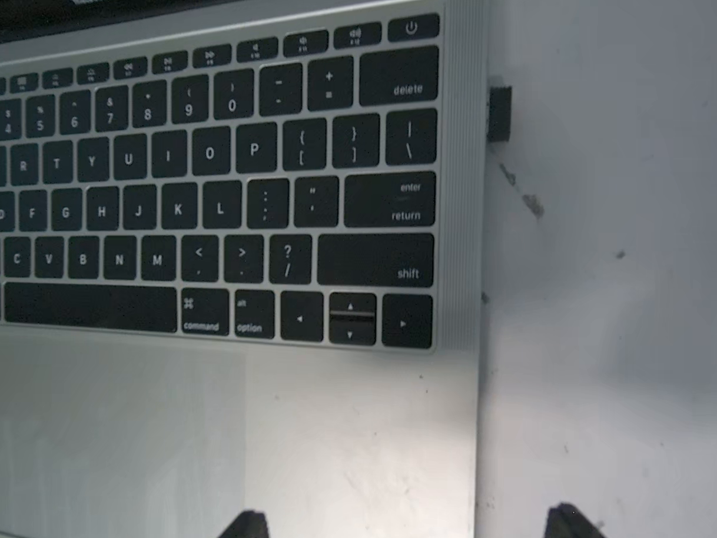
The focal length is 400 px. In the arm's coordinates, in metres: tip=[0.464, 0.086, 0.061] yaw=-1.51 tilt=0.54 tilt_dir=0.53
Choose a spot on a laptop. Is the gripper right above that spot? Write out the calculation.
Laptop: at (357, 451)
Where the gripper would land: (430, 455)
Gap right in the picture ≈ -0.027 m
Gap up in the picture ≈ -0.001 m
Picture right, in the arm's axes = (cos(yaw), sin(yaw)) = (cos(-1.51), sin(-1.51)) = (0.061, -0.998)
Picture up, in the arm's axes = (-sin(yaw), cos(yaw)) = (0.998, 0.061)
Move = gap right * picture right + gap up * picture up = -0.027 * (0.061, -0.998) + (-0.001) * (0.998, 0.061) = (-0.003, 0.027) m
New position = tip + move = (0.464, 0.086) + (-0.003, 0.027) = (0.461, 0.113) m
Length of the move = sqrt((-0.003)^2 + 0.027^2) = 0.027 m
Lined up (within 0.02 m)? 0.027 >= 0.02, so no
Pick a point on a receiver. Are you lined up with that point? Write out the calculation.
Receiver: at (500, 114)
Where the gripper would land: (430, 455)
Gap right in the picture ≈ 0.022 m
Gap up in the picture ≈ 0.106 m
Picture right, in the arm's axes = (cos(yaw), sin(yaw)) = (cos(-1.51), sin(-1.51)) = (0.061, -0.998)
Picture up, in the arm's axes = (-sin(yaw), cos(yaw)) = (0.998, 0.061)
Move = gap right * picture right + gap up * picture up = 0.022 * (0.061, -0.998) + 0.106 * (0.998, 0.061) = (0.107, -0.015) m
New position = tip + move = (0.464, 0.086) + (0.107, -0.015) = (0.571, 0.071) m
Length of the move = sqrt(0.107^2 + (-0.015)^2) = 0.108 m
Lined up (within 0.02 m)? 0.108 >= 0.02, so no
